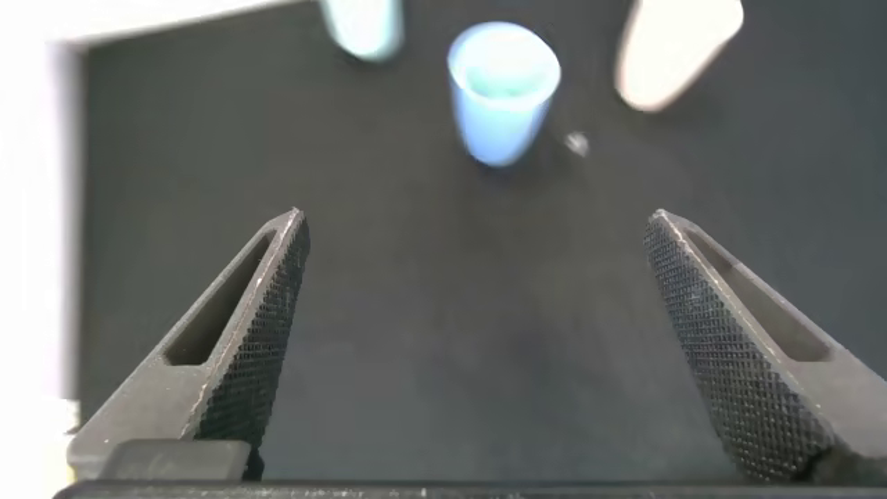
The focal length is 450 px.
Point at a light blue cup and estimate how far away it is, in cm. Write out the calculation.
Location: (501, 60)
Opposite edges: (453, 94), (552, 94)
Size in pixels = 552 - 453 = 99 px
Actual size ≈ 7.3 cm
Distance = focal length * actual size / size in pixels = 450 * 7.3 / 99 = 33.2 cm
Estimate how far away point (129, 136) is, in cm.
43.7
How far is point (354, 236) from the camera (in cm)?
39.8
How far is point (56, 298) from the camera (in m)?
0.388
